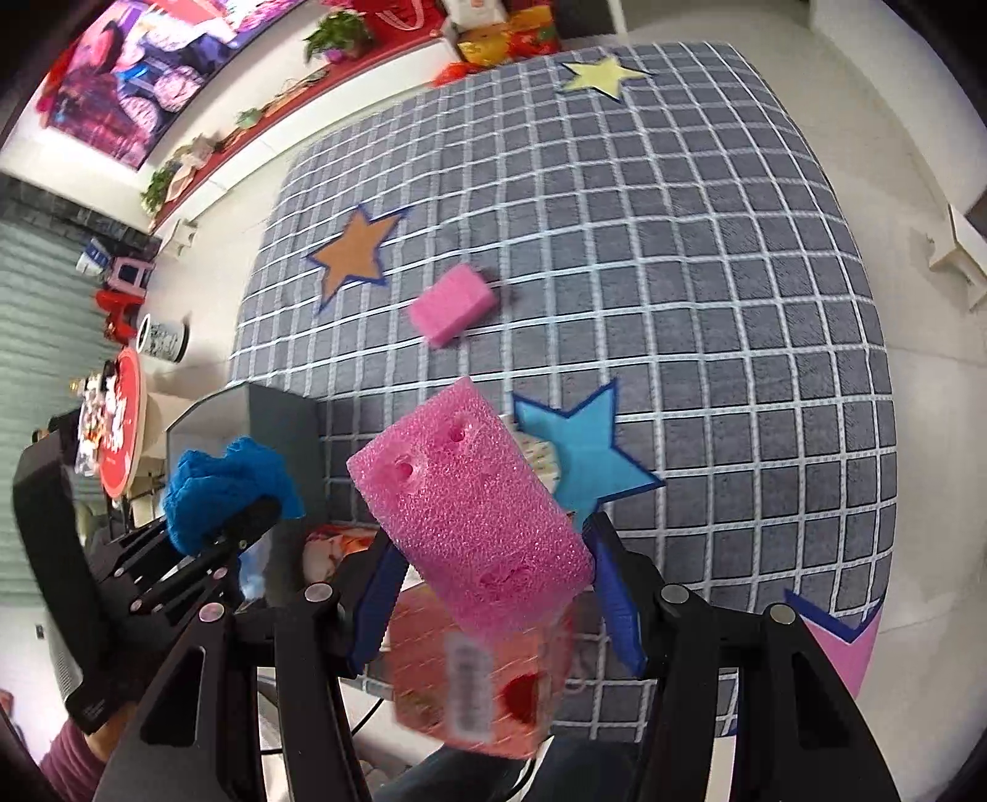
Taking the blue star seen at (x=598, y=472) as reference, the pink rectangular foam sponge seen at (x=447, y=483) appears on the left side in the photo.
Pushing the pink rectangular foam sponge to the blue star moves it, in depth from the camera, farther
